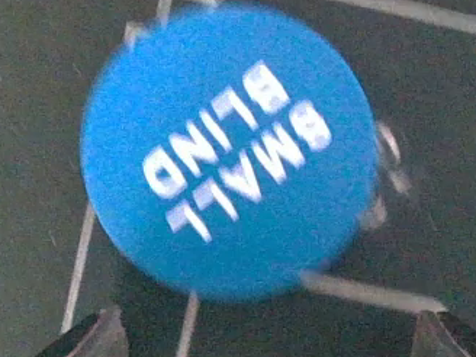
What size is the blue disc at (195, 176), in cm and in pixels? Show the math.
True span ≈ 4.8 cm
Edge pixels: (108, 232), (353, 76)
Span in pixels = √((353 − 108)² + (232 − 76)²) = 290 px
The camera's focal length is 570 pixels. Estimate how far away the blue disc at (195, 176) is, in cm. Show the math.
Distance from the camera = focal length × true span / span in pixels = 570 × 4.8 / 290 = 9.4 cm
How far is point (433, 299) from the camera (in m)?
0.100
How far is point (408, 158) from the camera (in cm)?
9.9
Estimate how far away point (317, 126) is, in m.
0.094
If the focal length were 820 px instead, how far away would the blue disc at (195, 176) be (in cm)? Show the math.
Distance from the camera = focal length × true span / span in pixels = 820 × 4.8 / 290 = 13.6 cm
